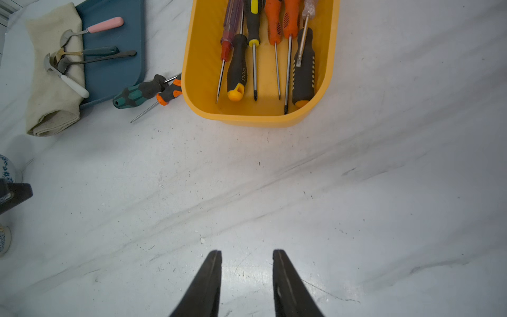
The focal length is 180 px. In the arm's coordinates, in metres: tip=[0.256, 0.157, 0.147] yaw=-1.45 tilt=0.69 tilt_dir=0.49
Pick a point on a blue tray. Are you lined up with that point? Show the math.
Blue tray: at (109, 75)
Going straight down, the gripper lands at: (277, 221)
Error right in the picture ≈ -0.316 m
Error up in the picture ≈ 0.240 m
Picture right, in the arm's axes = (cos(yaw), sin(yaw)) = (cos(-1.45), sin(-1.45)) = (0.121, -0.993)
Picture up, in the arm's axes = (-sin(yaw), cos(yaw)) = (0.993, 0.121)
Move = error right · picture right + error up · picture up = -0.316 · (0.121, -0.993) + 0.240 · (0.993, 0.121) = (0.200, 0.343) m
New position = tip + move = (0.256, 0.157) + (0.200, 0.343) = (0.456, 0.500) m
Length of the move = √(0.200² + 0.343²) = 0.397 m
Lined up (within 0.02 m)? 0.397 ≥ 0.02, so no
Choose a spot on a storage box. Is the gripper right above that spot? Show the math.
Storage box: at (199, 41)
Going straight down, the gripper lands at: (277, 221)
Error right in the picture ≈ -0.087 m
Error up in the picture ≈ 0.210 m
Picture right, in the arm's axes = (cos(yaw), sin(yaw)) = (cos(-1.45), sin(-1.45)) = (0.121, -0.993)
Picture up, in the arm's axes = (-sin(yaw), cos(yaw)) = (0.993, 0.121)
Move = error right · picture right + error up · picture up = -0.087 · (0.121, -0.993) + 0.210 · (0.993, 0.121) = (0.198, 0.112) m
New position = tip + move = (0.256, 0.157) + (0.198, 0.112) = (0.454, 0.269) m
Length of the move = √(0.198² + 0.112²) = 0.227 m
Lined up (within 0.02 m)? 0.227 ≥ 0.02, so no
